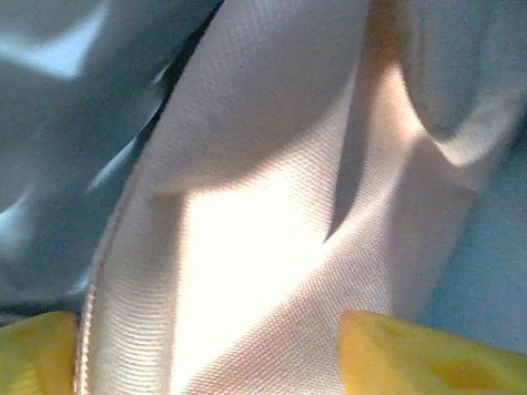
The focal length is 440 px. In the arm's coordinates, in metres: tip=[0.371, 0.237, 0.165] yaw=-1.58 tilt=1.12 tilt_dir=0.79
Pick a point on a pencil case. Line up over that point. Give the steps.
Pencil case: pixel (289, 234)
Spot straight below the gripper: (207, 333)
Error right in the picture ~ 0.008 m
Error up in the picture ~ 0.021 m
Picture right, in the arm's axes = (cos(yaw), sin(yaw)) = (cos(-1.58), sin(-1.58)) = (-0.009, -1.000)
Picture up, in the arm's axes = (-sin(yaw), cos(yaw)) = (1.000, -0.009)
Move = error right * picture right + error up * picture up = 0.008 * (-0.009, -1.000) + 0.021 * (1.000, -0.009) = (0.021, -0.008) m
New position = tip + move = (0.371, 0.237) + (0.021, -0.008) = (0.392, 0.229) m
Length of the move = sqrt(0.021**2 + (-0.008)**2) = 0.022 m
Already lined up (within 0.02 m)? 0.022 >= 0.02, so no
